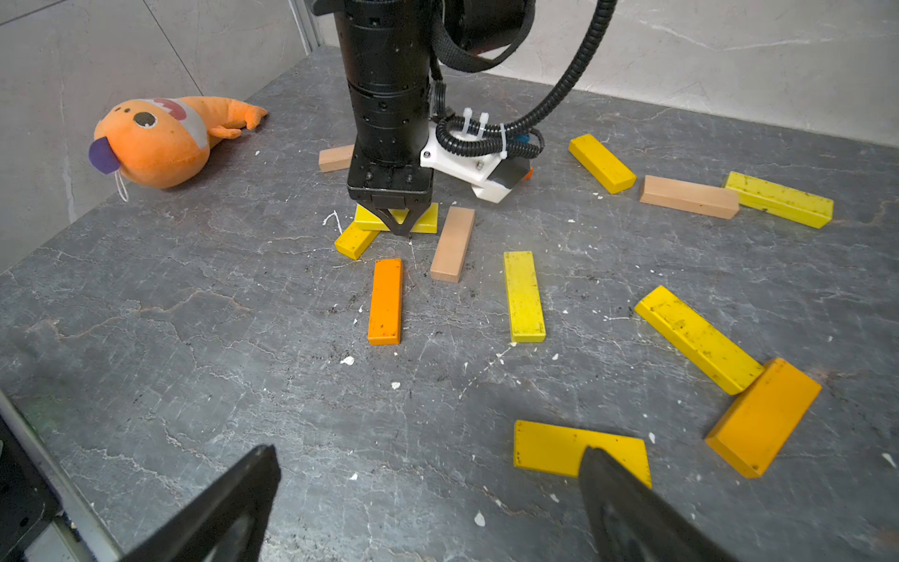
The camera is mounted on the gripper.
How far should the jaws open to grab the yellow block @ (685,329)?

3.3 cm.

Which one is more distant from the lens: the tan block @ (447,262) or the plush @ (154,137)?

The plush.

